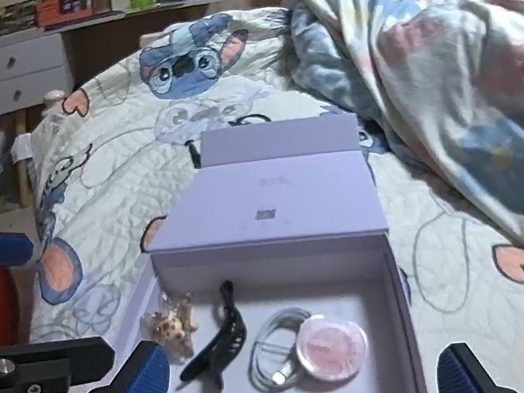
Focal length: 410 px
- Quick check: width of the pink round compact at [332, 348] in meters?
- 0.055 meters
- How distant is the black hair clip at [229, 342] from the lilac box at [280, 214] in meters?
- 0.134 meters
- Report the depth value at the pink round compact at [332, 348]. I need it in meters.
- 0.304 meters
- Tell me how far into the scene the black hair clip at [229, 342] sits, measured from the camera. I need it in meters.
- 0.318 meters
